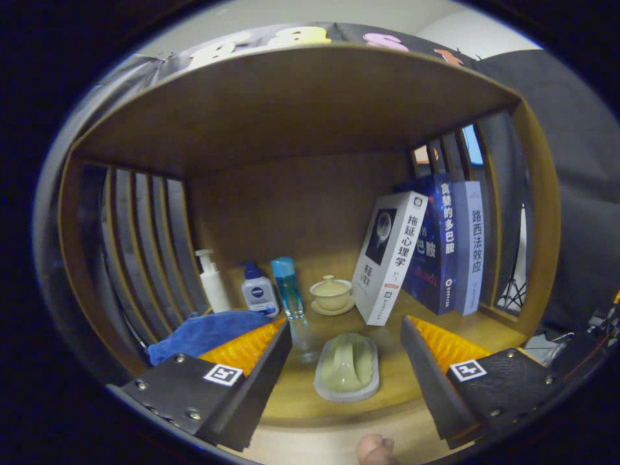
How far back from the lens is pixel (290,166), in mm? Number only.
448
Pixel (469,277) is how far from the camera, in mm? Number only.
248
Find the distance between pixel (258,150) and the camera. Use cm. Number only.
36.2
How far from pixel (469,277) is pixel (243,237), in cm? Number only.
44.6
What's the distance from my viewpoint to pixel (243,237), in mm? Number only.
459
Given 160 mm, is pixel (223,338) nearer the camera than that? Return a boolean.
false
